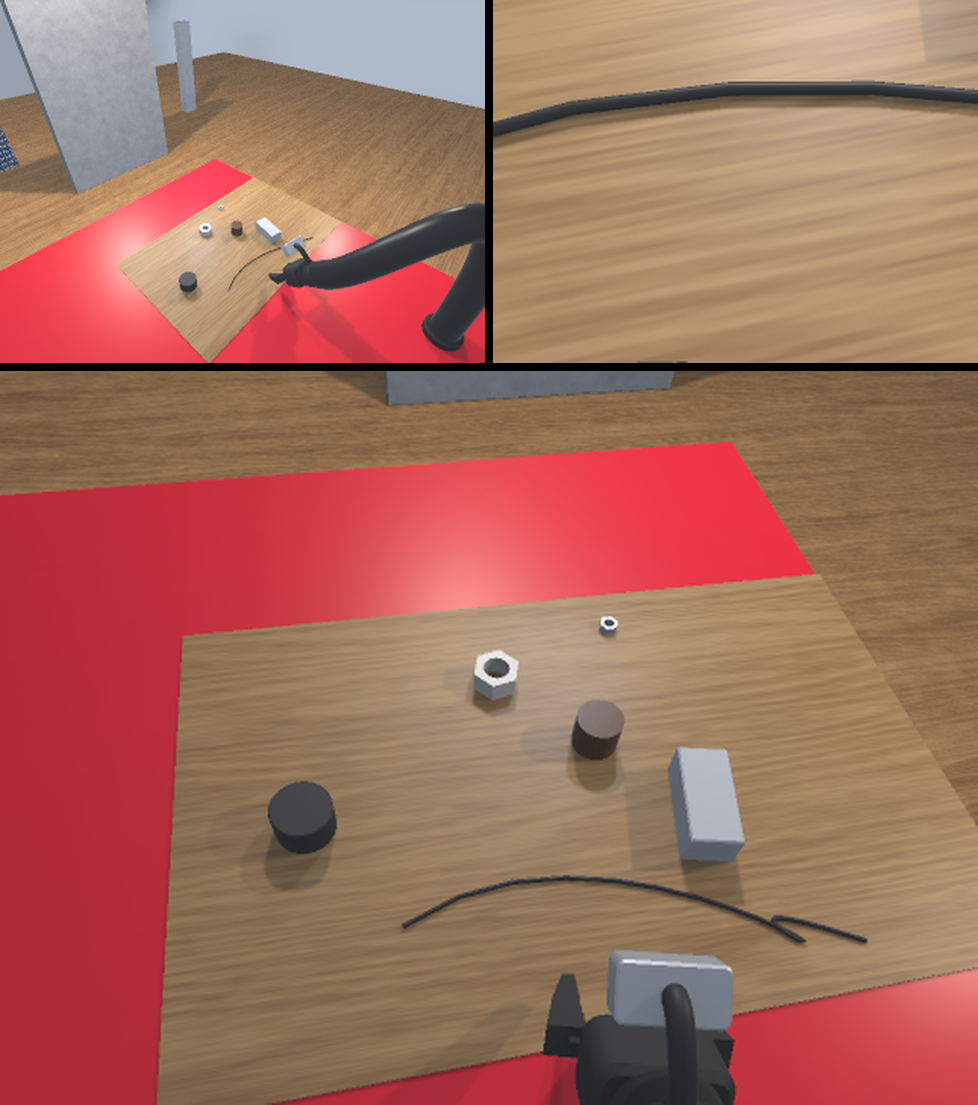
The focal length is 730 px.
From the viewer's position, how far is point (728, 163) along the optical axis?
0.189 metres

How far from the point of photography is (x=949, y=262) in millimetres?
168

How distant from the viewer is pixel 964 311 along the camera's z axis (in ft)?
0.527

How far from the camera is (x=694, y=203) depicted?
18.4cm

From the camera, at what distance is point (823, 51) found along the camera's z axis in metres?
0.206

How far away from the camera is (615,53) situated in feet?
0.699

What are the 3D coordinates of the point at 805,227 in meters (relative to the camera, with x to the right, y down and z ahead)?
(0.017, 0.011, 0.177)

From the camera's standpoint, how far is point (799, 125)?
193 mm

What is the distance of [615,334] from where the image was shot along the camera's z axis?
168 mm

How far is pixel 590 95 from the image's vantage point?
206mm
